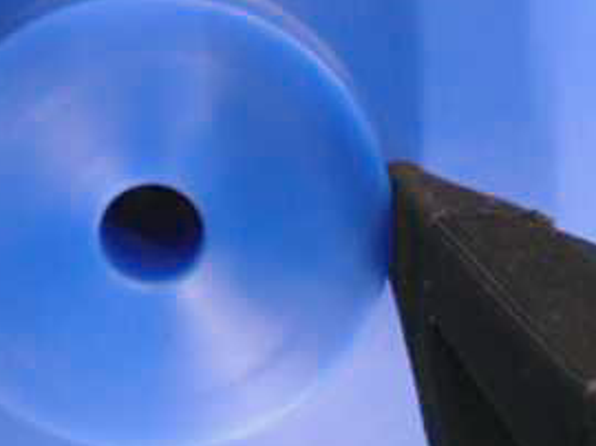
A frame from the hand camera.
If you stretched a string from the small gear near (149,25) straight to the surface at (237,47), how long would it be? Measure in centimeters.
1.0 centimetres
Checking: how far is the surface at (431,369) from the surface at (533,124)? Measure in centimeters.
3.3 centimetres
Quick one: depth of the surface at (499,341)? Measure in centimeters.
12.2 centimetres
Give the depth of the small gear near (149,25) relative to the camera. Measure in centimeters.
14.5 centimetres
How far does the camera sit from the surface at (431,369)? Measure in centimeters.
15.2 centimetres
